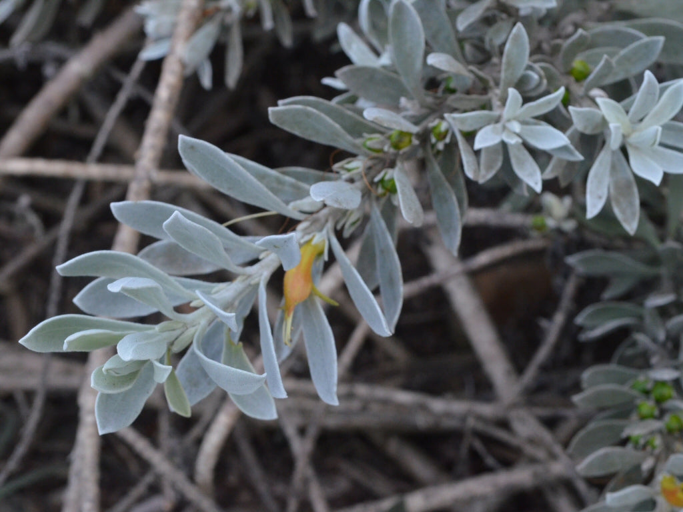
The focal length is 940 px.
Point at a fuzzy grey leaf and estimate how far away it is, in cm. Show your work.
Location: (69, 327)
Opposite edges: (19, 341), (147, 325)
Size in pixels = √((147 − 19)² + (341 − 325)²) = 129 px
True size ≈ 2.8 cm
Distance = focal length × true size ÷ size in pixels = 940 × 2.8 ÷ 129 = 20.4 cm
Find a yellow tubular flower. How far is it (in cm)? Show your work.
Location: (301, 284)
Opposite edges: (285, 343), (312, 239)
Size in pixels = √((312 − 285)² + (343 − 239)²) = 107 px
True size ≈ 2.5 cm
Distance = focal length × true size ÷ size in pixels = 940 × 2.5 ÷ 107 = 22.0 cm
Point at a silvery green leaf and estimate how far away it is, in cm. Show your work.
Location: (162, 211)
Opposite edges: (110, 205), (260, 249)
Size in pixels = √((260 − 110)² + (249 − 205)²) = 156 px
True size ≈ 3.6 cm
Distance = focal length × true size ÷ size in pixels = 940 × 3.6 ÷ 156 = 21.7 cm
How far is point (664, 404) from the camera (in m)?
0.27
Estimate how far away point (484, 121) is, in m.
0.23
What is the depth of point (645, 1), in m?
0.27
